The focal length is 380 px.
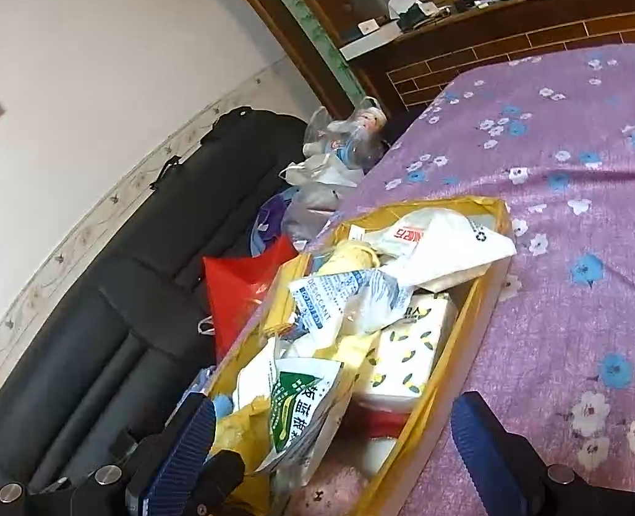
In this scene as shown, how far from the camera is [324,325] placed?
0.23m

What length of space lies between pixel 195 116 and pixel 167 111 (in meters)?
0.13

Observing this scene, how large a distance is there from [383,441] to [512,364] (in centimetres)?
9.5

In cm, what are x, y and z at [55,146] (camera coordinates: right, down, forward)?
(-93.4, -42.2, 109.1)

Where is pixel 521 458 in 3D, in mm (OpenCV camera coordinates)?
(47, 45, 70)

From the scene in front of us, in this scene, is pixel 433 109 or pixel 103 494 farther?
pixel 433 109

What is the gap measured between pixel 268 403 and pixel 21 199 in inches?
51.01

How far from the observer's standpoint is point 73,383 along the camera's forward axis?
37.36 inches

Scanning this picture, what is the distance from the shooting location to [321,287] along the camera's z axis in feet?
0.79

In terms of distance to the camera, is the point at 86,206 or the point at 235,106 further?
the point at 235,106

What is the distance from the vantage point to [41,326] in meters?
1.03

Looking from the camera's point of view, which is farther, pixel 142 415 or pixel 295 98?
pixel 295 98

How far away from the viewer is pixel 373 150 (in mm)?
1234

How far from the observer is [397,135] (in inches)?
50.04

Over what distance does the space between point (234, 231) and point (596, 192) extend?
3.764 feet

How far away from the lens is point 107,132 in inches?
48.05

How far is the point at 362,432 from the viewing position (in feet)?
0.72
